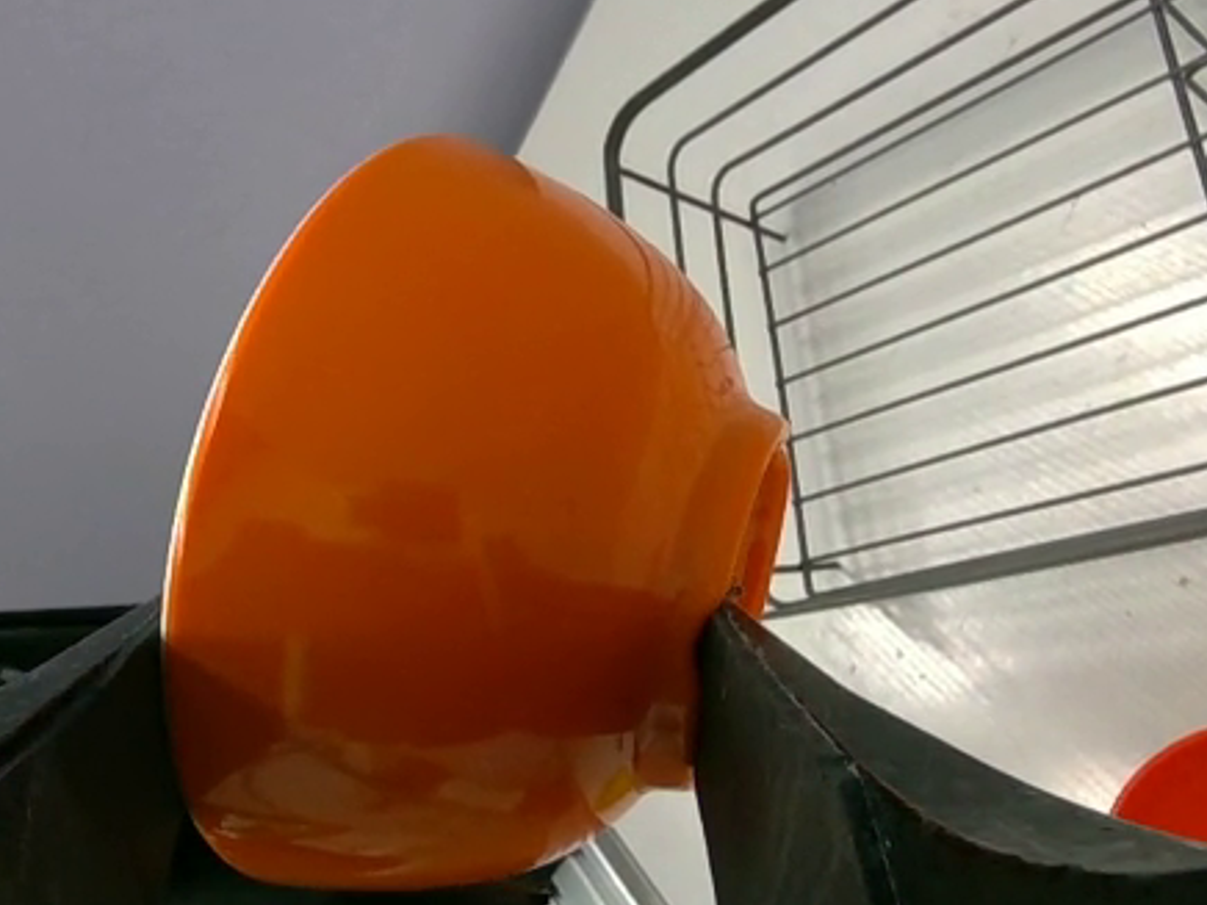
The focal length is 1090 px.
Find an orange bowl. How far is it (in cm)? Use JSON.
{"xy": [480, 488], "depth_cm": 12.1}
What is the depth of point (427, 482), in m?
0.119
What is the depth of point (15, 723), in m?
0.095
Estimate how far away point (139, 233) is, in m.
0.707
